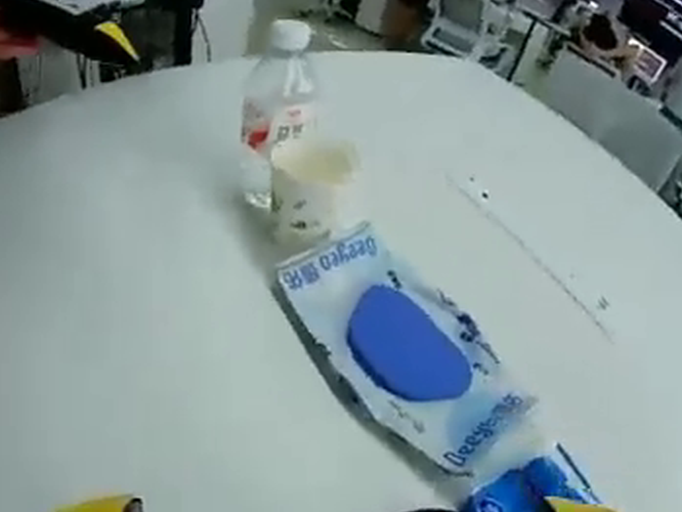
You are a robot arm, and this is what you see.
Q: How far is the disc packet at x=401, y=344 from me, looking through this camera?
A) 299 millimeters
B) 166 millimeters
C) 92 millimeters
A: A
Q: Could you estimate how far the thin white strip at x=538, y=251 is from the camera?
A) 217 millimeters
B) 310 millimeters
C) 444 millimeters
A: C
Q: Which of point x=514, y=63 and point x=622, y=188 is the camera farther from?
A) point x=514, y=63
B) point x=622, y=188
A: A
Q: Next: point x=43, y=393 or point x=600, y=135, which is closer to the camera?
A) point x=43, y=393
B) point x=600, y=135
A: A
Q: Estimate depth: point x=135, y=346.
A) 416 millimeters
B) 169 millimeters
C) 265 millimeters
A: C
